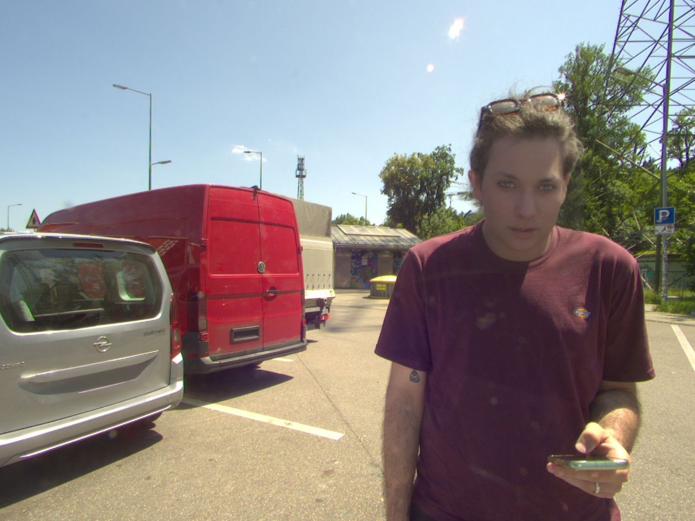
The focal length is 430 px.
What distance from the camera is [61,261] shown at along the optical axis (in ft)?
10.0

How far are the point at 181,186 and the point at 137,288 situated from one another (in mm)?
1925

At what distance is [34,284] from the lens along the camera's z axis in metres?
3.10

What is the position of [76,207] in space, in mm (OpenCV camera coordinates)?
(-4493, -815, 6645)

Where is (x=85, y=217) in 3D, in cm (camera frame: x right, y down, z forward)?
(-417, -63, 638)

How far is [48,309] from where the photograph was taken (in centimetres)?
305

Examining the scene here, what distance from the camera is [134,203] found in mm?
5637

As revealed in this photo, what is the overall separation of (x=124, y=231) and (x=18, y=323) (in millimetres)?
3143

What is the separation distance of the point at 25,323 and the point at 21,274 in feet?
1.46

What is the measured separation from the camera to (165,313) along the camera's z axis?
3790 mm

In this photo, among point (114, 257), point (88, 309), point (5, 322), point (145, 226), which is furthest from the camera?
point (145, 226)

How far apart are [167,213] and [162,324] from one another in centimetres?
195

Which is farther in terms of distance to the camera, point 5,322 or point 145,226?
point 145,226

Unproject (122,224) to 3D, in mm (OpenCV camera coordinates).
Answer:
(-3243, -476, 5752)

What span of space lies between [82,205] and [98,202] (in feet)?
1.82

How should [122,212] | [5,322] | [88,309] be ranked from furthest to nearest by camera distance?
[122,212]
[88,309]
[5,322]

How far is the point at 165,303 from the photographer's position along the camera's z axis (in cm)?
379

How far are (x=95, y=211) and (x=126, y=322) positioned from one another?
3.71 metres

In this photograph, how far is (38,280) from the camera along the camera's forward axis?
314 cm

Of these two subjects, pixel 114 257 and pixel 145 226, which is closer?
pixel 114 257

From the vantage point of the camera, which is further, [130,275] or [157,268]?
[157,268]

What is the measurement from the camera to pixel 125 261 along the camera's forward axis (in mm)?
3550

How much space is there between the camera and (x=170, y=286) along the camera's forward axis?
3.92 m
